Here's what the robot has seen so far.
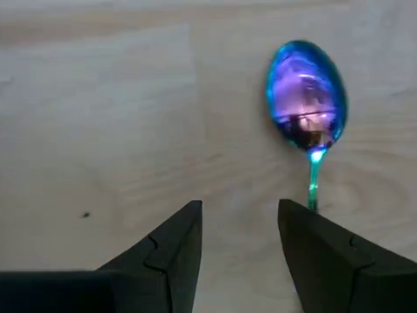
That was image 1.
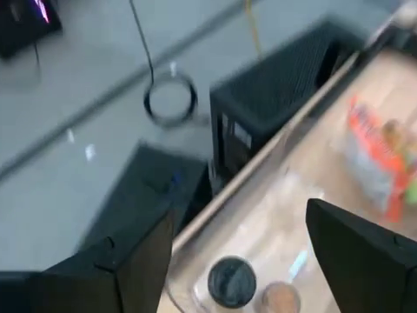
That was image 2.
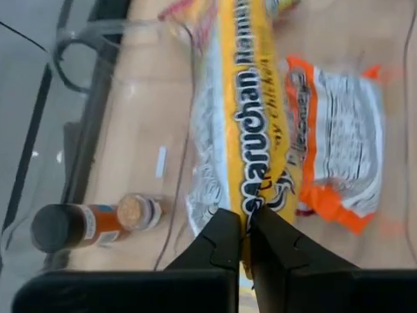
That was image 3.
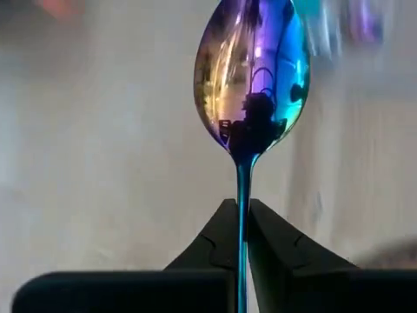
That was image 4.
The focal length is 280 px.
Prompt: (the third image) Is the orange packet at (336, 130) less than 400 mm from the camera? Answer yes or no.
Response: yes

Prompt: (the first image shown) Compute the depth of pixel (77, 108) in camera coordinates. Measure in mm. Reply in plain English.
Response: The depth is 105 mm.

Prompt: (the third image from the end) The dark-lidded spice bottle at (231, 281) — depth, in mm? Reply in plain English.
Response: It's 248 mm away.

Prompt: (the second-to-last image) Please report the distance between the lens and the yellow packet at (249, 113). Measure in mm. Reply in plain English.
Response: Its depth is about 98 mm.

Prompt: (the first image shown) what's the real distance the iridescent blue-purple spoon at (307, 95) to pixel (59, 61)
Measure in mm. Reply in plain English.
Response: About 91 mm, straight-line.

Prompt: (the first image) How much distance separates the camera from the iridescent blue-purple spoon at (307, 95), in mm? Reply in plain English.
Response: It's roughly 102 mm from the lens.

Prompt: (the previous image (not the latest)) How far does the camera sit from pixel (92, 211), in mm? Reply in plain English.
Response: 286 mm.

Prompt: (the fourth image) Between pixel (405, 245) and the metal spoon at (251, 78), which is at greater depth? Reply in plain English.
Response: My answer is pixel (405, 245).

